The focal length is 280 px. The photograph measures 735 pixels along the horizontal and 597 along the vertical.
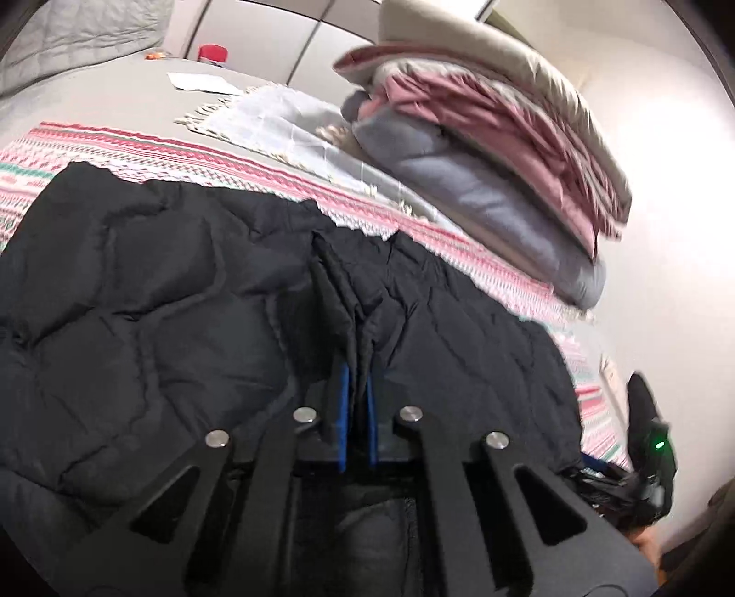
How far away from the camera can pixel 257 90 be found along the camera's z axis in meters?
0.621

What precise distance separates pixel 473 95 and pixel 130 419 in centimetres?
58.9

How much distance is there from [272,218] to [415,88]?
0.370 meters

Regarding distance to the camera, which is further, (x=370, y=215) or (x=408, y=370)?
(x=370, y=215)

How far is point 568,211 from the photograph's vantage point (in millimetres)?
491

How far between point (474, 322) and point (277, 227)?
0.198 meters

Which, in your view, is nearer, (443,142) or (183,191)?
(183,191)

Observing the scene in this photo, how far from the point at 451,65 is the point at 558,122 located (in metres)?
0.269

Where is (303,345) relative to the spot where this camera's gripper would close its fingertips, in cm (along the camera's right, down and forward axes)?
(-2.8, -0.8, 2.1)

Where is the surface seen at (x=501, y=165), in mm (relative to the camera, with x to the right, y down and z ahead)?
(296, -266, 479)

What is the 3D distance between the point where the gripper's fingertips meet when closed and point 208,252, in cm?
11.0

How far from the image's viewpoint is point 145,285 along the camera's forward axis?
0.114 m

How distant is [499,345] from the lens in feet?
0.814

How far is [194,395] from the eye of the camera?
10.3cm

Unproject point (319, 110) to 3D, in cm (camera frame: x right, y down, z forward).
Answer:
(-11.2, -56.1, 72.0)

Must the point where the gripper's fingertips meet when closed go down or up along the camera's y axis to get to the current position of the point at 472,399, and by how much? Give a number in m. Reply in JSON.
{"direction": "down", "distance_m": 0.044}

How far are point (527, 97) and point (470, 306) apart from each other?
0.491m

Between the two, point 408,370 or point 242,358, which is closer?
point 242,358

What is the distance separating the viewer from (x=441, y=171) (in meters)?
0.473

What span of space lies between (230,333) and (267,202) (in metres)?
0.143

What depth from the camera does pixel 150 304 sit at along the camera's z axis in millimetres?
114

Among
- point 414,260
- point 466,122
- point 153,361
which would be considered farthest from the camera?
point 466,122

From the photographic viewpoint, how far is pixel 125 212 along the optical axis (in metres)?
0.124

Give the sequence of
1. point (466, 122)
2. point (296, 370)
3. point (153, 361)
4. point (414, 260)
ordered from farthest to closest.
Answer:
point (466, 122) > point (414, 260) > point (296, 370) > point (153, 361)

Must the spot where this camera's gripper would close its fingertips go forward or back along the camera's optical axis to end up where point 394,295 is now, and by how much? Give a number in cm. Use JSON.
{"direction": "forward", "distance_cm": 9.2}

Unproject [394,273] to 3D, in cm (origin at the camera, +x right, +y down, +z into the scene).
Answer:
(3.4, -2.0, 24.7)

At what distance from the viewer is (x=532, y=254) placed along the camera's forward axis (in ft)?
1.884
